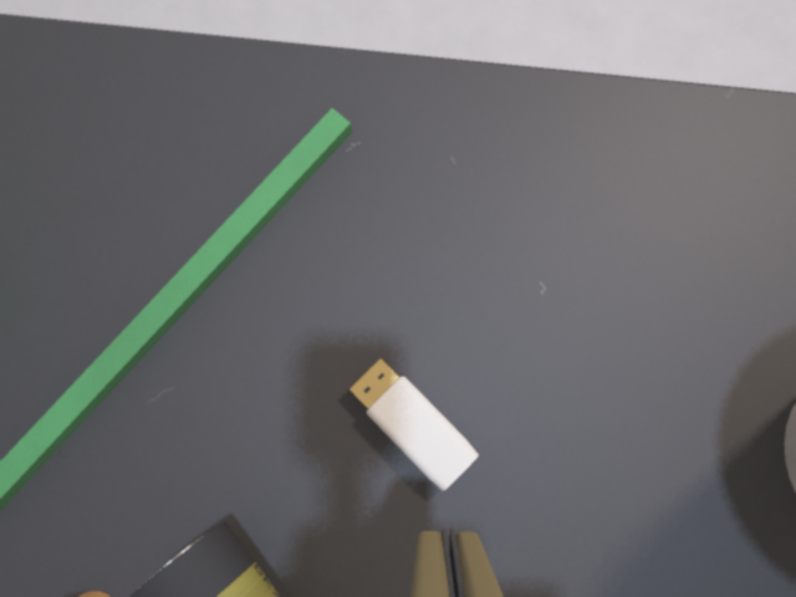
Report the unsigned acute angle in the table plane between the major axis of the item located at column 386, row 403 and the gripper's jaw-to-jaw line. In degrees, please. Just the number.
44
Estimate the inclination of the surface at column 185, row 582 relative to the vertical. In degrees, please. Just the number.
71
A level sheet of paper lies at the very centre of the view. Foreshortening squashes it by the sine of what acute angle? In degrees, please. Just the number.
81
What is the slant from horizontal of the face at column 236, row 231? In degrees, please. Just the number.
1
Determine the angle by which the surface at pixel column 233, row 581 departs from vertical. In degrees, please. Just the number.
35
